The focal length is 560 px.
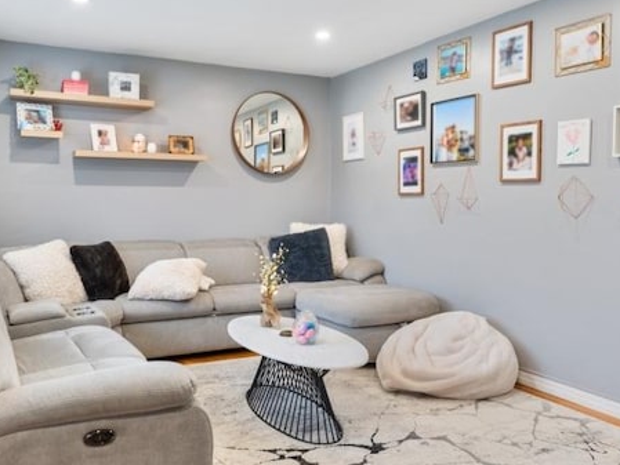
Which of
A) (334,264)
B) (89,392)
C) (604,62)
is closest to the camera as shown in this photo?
(89,392)

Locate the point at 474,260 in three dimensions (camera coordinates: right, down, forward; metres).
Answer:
(1.17, 0.20, 4.05)

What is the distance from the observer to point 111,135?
460 centimetres

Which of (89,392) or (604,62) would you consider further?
(604,62)

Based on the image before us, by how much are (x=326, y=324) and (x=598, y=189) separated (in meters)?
1.97

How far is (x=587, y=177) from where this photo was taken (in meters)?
3.31

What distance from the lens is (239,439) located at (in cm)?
268

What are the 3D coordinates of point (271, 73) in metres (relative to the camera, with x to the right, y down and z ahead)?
(-0.37, -1.52, 5.36)

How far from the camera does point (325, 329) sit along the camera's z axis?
10.6 feet

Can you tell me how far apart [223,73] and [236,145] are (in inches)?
26.1

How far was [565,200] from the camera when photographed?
11.3 ft

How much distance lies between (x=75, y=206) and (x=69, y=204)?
44mm

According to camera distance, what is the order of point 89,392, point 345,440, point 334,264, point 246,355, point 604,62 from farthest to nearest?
point 334,264 → point 246,355 → point 604,62 → point 345,440 → point 89,392

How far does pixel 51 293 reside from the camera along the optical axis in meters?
3.74

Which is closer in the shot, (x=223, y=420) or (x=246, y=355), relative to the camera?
(x=223, y=420)

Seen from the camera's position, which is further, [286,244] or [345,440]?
[286,244]

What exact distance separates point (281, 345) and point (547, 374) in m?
1.78

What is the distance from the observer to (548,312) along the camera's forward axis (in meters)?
3.53

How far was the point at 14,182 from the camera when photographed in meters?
4.32

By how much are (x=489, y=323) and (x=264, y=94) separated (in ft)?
9.63

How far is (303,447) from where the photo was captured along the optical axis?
261 cm

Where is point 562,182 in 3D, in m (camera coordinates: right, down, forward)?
(1.52, -0.30, 3.45)

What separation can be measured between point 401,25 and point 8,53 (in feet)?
9.85
